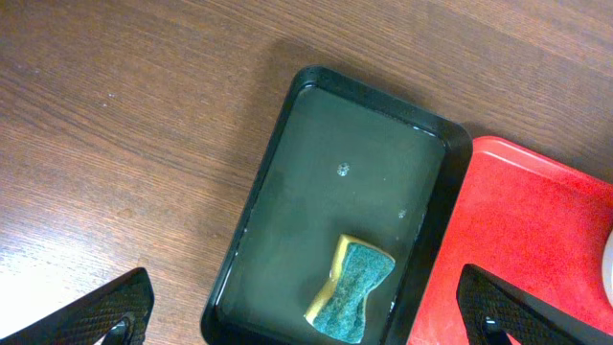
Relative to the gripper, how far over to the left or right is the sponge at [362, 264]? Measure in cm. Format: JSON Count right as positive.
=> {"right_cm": 5}
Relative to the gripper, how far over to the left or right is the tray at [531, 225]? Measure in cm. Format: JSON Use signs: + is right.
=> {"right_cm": 25}
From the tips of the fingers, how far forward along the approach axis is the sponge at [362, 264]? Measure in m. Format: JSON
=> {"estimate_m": 0.16}
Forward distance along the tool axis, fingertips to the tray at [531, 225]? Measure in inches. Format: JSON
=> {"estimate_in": 9}
